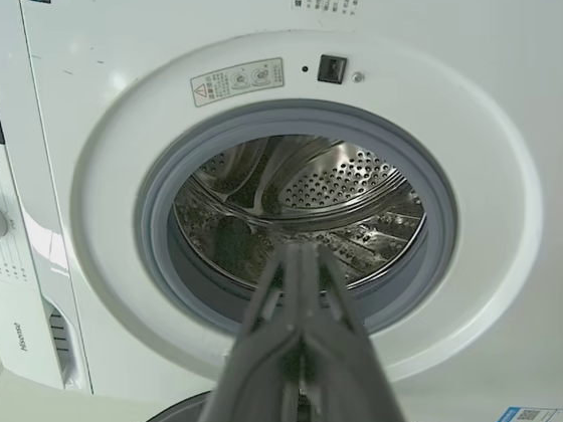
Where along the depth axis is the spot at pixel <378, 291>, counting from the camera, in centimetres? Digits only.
63.5
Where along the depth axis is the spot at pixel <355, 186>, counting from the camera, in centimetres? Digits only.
92.0
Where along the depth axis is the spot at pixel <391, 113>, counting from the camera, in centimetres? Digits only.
44.5
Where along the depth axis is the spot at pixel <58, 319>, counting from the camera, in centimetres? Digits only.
61.3
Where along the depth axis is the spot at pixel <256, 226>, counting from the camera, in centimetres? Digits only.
97.3
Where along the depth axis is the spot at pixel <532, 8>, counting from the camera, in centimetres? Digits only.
36.9
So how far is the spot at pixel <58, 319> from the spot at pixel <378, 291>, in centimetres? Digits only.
40.1
